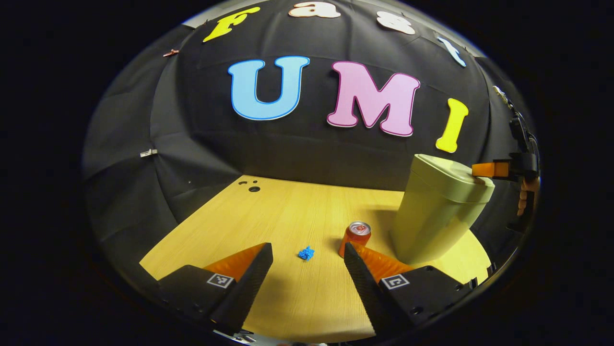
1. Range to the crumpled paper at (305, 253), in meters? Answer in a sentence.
Seen from the camera, the crumpled paper at (305, 253) lies at a depth of 0.350 m.
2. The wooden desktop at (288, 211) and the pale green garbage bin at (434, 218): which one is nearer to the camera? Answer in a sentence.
The nearer to the camera, of the wooden desktop at (288, 211) and the pale green garbage bin at (434, 218), is the pale green garbage bin.
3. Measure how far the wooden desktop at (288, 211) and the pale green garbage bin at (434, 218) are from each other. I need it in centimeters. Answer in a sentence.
The direct distance between the wooden desktop at (288, 211) and the pale green garbage bin at (434, 218) works out to 45.1 cm.
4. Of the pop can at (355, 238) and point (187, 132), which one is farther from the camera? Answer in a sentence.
In terms of distance to the camera, between point (187, 132) and the pop can at (355, 238) the larger belongs to point (187, 132).
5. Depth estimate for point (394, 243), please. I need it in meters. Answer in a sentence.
Point (394, 243) lies at roughly 0.370 m from the camera.
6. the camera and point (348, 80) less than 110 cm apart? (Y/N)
Y
